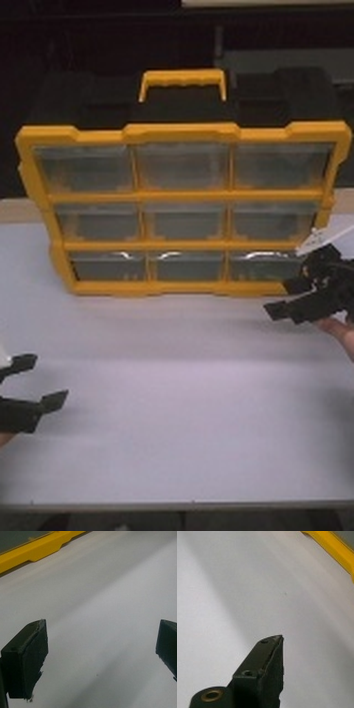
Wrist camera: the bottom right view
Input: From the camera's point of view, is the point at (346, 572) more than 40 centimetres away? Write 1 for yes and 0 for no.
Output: 0
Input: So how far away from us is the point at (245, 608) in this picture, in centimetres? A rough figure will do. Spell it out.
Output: twenty-five centimetres
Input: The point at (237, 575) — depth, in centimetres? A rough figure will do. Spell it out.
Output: twenty-eight centimetres
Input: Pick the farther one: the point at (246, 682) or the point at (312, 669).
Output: the point at (312, 669)
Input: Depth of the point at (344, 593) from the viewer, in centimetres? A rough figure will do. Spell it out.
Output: twenty-two centimetres
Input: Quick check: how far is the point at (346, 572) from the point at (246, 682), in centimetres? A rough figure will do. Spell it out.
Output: twenty centimetres
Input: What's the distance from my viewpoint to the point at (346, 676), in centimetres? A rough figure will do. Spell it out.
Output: eighteen centimetres
